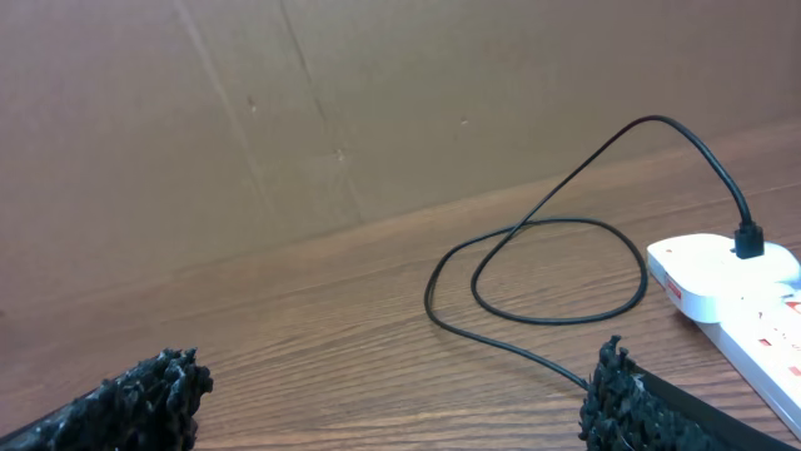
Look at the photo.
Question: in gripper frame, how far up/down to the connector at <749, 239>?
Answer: Down: 45 mm.

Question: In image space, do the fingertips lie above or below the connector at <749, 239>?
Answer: Below.

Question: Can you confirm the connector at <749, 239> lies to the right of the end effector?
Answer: Yes

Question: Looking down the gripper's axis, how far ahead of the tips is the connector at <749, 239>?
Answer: 160 mm.

